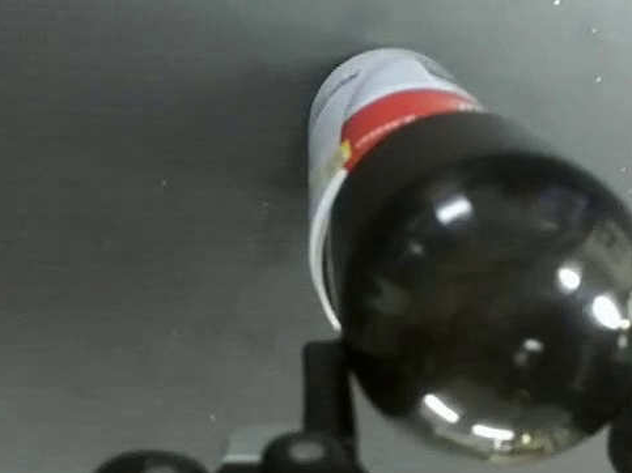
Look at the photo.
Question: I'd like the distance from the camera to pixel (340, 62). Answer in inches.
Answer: About 12.5in.

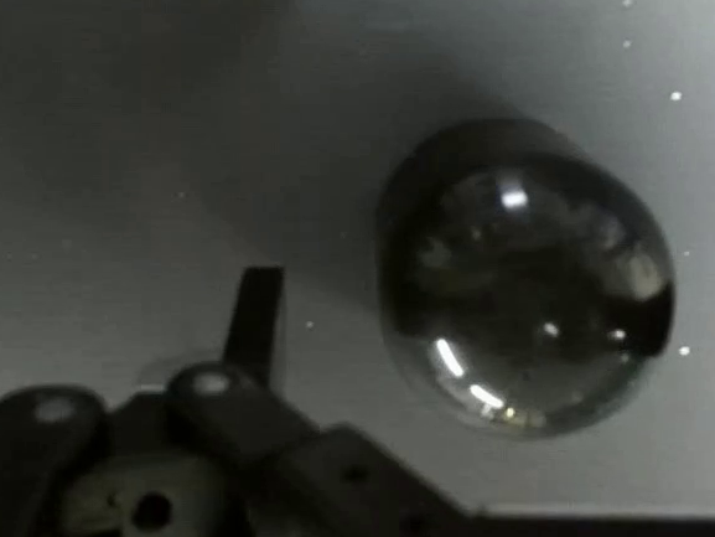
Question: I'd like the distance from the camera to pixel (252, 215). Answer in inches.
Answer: About 7.7in.

